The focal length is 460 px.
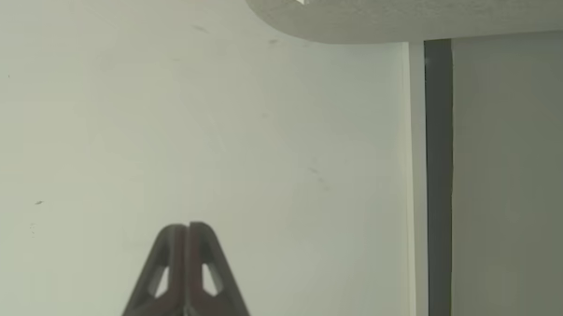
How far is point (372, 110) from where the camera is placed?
0.666 m

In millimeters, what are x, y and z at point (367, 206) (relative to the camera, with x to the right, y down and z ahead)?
(123, 72, 694)

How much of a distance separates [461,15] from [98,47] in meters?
0.413

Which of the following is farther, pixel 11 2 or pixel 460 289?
pixel 460 289

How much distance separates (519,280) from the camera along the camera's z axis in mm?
615

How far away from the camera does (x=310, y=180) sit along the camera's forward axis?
0.652m

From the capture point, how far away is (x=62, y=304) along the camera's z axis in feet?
1.846

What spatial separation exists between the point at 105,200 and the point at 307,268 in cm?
30.8

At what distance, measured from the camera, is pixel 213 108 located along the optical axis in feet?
1.921

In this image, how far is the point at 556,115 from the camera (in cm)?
54.4

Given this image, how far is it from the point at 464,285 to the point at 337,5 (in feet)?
1.762

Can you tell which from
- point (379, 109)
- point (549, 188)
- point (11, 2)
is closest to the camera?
point (11, 2)

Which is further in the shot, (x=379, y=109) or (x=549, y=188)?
(x=379, y=109)

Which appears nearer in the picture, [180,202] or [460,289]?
[180,202]

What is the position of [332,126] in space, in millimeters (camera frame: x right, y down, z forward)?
(68, -42, 649)

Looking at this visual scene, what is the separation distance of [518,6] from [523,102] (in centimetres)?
40.6

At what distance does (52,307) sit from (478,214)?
58.8cm

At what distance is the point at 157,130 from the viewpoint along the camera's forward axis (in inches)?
22.27

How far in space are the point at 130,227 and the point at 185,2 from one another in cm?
29.1

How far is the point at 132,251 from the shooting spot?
58.2 centimetres

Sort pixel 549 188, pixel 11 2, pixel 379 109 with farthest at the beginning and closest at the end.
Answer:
1. pixel 379 109
2. pixel 549 188
3. pixel 11 2

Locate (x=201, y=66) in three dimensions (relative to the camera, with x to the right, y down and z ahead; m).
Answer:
(-0.099, -0.113, 0.570)

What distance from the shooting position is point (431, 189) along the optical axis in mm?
722
